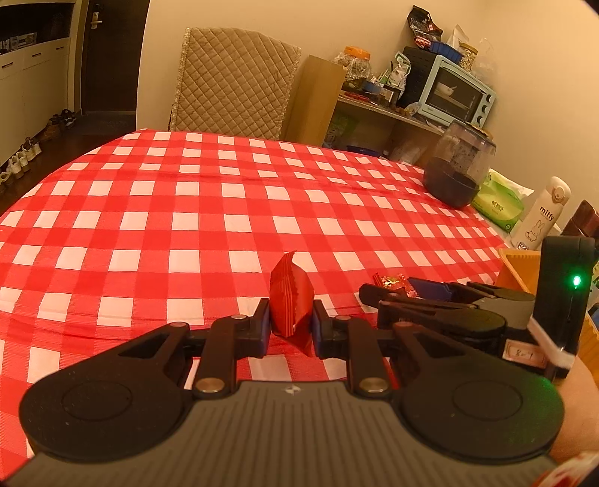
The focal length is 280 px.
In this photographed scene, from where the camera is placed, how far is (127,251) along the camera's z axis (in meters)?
0.220

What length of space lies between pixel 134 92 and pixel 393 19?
93.84 inches

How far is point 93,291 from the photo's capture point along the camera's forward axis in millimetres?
177

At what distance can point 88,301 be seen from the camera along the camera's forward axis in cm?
16.9

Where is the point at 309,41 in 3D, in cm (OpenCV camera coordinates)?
(7.9, -85.3, 100.2)

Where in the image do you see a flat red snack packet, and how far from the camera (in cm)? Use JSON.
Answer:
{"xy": [291, 302], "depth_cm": 12.7}

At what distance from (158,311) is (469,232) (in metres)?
0.494

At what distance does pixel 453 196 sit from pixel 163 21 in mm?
1211

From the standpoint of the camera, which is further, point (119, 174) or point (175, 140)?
point (175, 140)

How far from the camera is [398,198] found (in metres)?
0.431

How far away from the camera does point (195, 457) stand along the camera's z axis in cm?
3.7

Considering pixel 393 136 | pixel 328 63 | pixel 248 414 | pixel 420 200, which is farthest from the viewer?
pixel 393 136

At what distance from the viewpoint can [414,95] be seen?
3.349ft

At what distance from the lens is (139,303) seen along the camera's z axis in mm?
185

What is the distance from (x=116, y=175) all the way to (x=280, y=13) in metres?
1.063

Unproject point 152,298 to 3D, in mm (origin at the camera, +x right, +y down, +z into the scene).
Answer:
(-108, 48, 193)

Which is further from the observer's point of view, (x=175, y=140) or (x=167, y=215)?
(x=175, y=140)

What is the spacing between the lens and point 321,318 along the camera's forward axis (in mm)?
109
